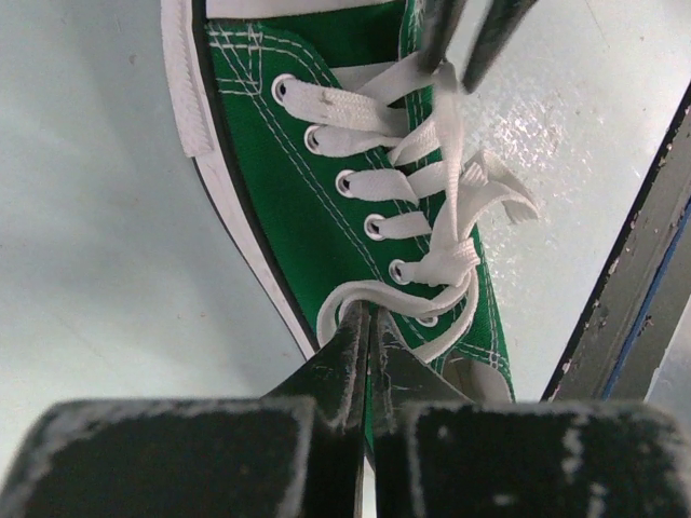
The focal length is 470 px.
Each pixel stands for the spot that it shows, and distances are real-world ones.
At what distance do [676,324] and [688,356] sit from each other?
48 millimetres

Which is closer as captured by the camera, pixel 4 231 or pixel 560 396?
pixel 4 231

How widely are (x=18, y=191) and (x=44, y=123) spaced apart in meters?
0.022

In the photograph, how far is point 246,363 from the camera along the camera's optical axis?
0.626ft

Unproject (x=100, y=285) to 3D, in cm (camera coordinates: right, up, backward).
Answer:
(-8.1, -0.9, -16.0)

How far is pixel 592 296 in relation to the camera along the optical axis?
308 mm

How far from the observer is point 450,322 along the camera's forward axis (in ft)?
0.498

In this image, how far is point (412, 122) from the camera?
145 millimetres

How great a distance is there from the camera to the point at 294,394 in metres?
0.080

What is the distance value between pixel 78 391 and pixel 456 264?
0.436 ft

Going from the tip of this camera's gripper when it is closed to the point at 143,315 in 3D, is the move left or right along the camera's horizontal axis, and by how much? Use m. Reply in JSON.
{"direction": "left", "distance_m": 0.079}

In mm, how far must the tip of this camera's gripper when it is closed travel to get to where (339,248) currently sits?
26

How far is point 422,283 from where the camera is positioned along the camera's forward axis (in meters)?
0.149

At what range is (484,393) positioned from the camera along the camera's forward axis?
172 millimetres

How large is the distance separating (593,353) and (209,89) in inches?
11.95

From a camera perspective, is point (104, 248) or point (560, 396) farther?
point (560, 396)

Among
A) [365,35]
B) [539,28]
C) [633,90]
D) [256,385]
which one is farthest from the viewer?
[633,90]

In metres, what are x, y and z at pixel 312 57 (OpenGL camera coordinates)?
(-0.010, 0.059, -0.138)

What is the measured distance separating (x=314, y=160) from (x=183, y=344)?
8.6cm

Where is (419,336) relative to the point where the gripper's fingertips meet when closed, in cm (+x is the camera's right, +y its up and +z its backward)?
(1.7, -0.7, -0.2)

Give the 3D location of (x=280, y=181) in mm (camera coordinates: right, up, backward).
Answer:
(-21, 25, -151)

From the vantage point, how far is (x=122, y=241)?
16.1 centimetres

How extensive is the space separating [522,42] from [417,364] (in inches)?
8.26

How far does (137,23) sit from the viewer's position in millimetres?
152

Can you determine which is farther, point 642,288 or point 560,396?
point 642,288

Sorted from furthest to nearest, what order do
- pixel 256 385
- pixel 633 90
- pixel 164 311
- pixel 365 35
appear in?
pixel 633 90
pixel 256 385
pixel 164 311
pixel 365 35

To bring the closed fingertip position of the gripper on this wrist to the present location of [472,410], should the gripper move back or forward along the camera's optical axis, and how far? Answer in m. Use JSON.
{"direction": "back", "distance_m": 0.116}
